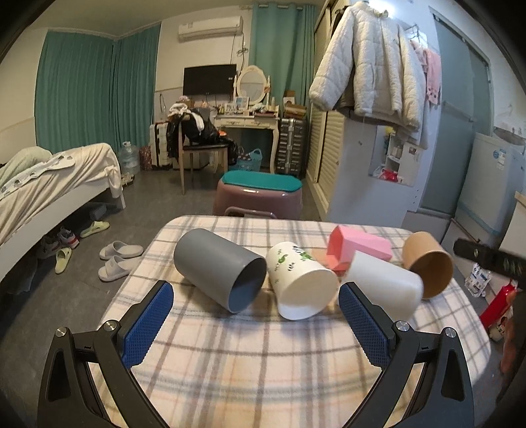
Question: If my eyes are on the grey cup at (x=230, y=274) and I'm where the camera is, should I glance left or right to spot the brown paper cup at (x=424, y=249)?
Answer: right

Question: To move the view from the brown paper cup at (x=424, y=249) over to the white paper cup at (x=304, y=285), should the frame pan left or right?
Answer: left

